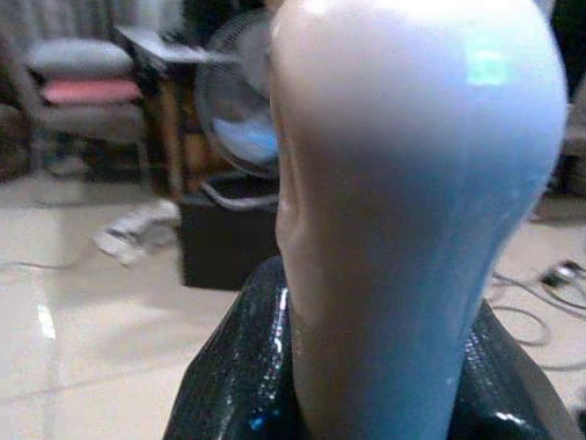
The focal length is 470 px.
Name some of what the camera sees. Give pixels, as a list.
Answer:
- broom handle (417, 185)

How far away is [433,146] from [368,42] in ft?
0.044

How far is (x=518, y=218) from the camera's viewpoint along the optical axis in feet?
0.201

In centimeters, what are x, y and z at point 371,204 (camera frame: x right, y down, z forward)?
(0.9, -0.2, 5.5)

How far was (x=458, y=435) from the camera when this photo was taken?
57 mm

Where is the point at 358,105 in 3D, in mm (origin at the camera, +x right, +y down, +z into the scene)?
(7, -12, 52)

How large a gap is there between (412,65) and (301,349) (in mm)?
34

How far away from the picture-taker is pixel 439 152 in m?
0.051

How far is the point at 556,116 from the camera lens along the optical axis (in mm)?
57

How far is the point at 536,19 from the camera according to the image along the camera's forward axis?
0.190 ft

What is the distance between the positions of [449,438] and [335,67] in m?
0.047

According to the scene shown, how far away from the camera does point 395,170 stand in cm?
5.2

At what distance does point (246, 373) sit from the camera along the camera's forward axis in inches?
2.29

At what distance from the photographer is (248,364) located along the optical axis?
59mm
